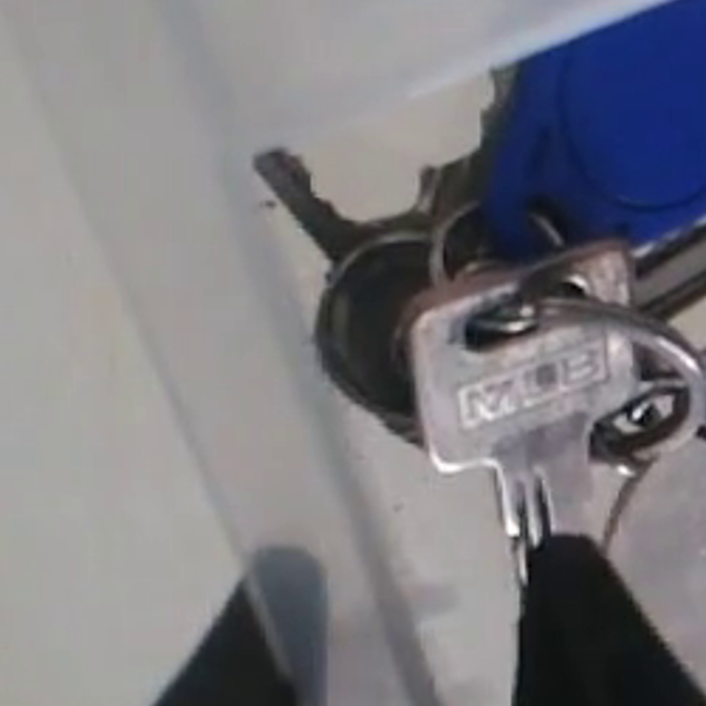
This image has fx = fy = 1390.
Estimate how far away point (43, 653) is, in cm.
29.9
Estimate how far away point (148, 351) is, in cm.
29.4
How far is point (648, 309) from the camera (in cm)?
15.5
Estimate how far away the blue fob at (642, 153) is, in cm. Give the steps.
Actual size ≈ 2.4 cm
Opposite edges: (595, 30), (673, 233)
Size in pixels = √((673 − 595)² + (233 − 30)²) = 217 px
Depth = focal length × actual size / size in pixels = 1390 × 2.4 / 217 = 15.4 cm
